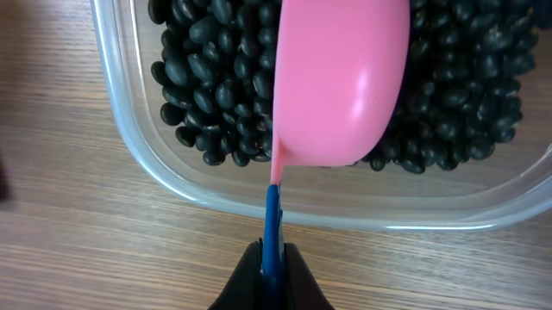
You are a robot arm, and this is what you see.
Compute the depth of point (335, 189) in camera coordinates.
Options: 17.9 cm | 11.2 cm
17.9 cm
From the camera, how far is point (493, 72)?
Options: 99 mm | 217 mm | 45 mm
99 mm
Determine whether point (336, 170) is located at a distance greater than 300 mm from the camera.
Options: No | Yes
No
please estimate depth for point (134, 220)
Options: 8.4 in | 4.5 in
8.4 in
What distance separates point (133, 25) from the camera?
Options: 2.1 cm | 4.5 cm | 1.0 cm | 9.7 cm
9.7 cm
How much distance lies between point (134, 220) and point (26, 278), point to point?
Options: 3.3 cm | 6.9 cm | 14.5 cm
14.5 cm
